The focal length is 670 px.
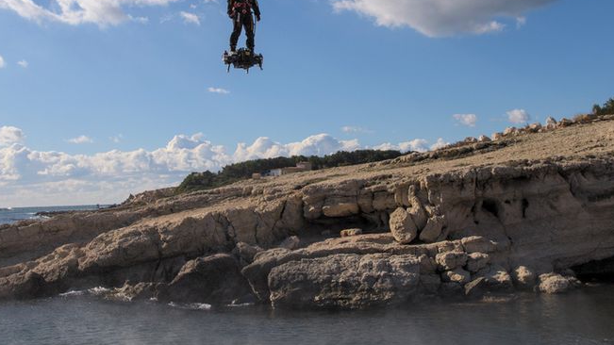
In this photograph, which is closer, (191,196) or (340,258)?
(340,258)

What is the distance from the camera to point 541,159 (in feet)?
85.4

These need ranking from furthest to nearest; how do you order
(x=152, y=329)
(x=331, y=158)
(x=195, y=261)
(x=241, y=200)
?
1. (x=331, y=158)
2. (x=241, y=200)
3. (x=195, y=261)
4. (x=152, y=329)

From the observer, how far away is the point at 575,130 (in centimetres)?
3279

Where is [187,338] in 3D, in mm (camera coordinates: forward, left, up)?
(18117, 3159, -4367)

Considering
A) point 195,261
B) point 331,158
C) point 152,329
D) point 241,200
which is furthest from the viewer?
point 331,158

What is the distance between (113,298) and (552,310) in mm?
14737

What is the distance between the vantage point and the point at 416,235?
947 inches

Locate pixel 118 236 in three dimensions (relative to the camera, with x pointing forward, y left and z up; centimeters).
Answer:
(2658, 738, -247)

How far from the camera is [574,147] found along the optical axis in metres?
28.8

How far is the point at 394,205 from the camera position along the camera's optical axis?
25.4 m

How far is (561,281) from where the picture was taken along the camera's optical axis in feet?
74.9

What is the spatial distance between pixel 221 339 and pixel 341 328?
329 centimetres

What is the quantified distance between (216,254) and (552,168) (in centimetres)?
1272

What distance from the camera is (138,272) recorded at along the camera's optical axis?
2560 cm

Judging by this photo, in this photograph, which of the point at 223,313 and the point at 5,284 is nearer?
the point at 223,313

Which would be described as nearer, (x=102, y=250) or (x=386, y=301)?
(x=386, y=301)

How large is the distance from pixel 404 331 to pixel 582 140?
1624 cm

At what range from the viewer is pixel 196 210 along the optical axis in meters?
28.3

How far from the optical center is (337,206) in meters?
25.9

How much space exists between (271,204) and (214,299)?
4683 mm

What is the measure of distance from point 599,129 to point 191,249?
19707mm

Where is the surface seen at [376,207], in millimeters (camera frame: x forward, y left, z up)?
(25691, -2636, -1321)
